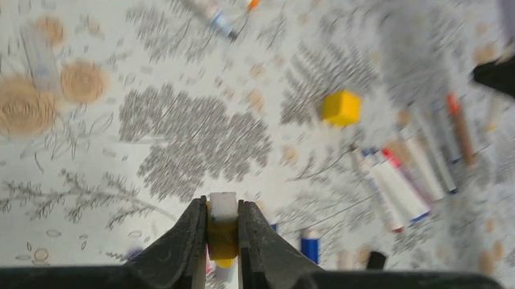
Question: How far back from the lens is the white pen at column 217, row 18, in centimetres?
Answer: Around 28.5 cm

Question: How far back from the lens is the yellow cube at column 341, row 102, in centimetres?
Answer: Around 32.7 cm

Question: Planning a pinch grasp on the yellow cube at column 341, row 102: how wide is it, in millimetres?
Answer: Around 34 mm

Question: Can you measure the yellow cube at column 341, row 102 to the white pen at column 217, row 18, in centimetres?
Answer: Around 13.7 cm

